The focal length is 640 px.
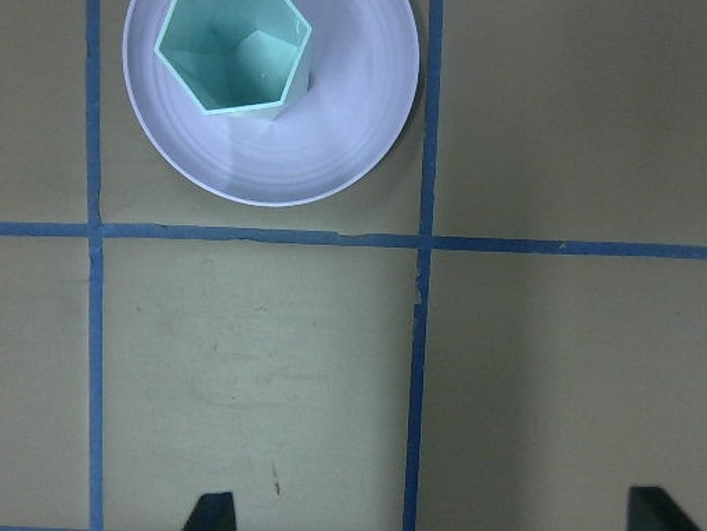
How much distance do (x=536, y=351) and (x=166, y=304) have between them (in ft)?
0.922

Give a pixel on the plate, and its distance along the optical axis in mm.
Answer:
[345,105], 459 mm

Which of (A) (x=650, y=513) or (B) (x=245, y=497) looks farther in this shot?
(B) (x=245, y=497)

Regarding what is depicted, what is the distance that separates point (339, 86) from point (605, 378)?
0.295 meters

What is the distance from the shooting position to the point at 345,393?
490 millimetres

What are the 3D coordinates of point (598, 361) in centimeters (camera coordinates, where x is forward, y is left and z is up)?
(48.2, -18.7, -7.3)

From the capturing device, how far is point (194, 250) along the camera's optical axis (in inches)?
18.94

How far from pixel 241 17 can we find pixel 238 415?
286 mm

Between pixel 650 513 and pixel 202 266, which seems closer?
pixel 650 513

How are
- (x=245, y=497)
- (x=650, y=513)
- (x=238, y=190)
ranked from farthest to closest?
(x=245, y=497) > (x=238, y=190) > (x=650, y=513)

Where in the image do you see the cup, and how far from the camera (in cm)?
[231, 42], 44.8 cm

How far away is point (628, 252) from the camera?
472 millimetres

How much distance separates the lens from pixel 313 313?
0.484 meters

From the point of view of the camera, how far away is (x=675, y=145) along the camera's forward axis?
18.24 inches

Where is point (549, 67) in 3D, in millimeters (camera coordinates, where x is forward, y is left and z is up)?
(459, -142, 143)

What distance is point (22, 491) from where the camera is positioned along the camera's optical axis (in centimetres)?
50.5

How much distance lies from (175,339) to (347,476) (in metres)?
0.169

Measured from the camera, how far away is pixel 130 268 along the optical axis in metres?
0.484

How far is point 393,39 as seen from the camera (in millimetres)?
444
